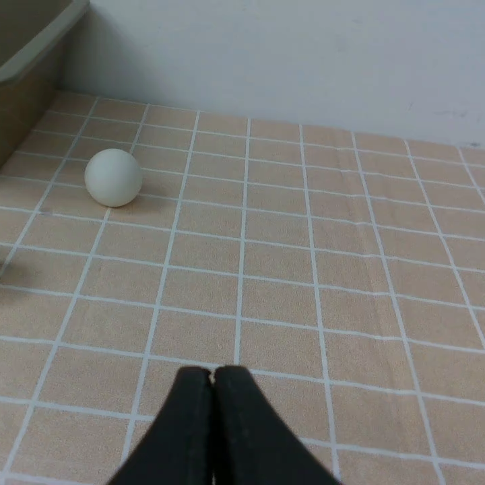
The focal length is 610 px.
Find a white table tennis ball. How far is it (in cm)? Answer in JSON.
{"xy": [112, 174], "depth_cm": 41.4}
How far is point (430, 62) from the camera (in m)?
0.535
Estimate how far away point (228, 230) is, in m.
0.427
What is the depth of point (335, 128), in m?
0.583
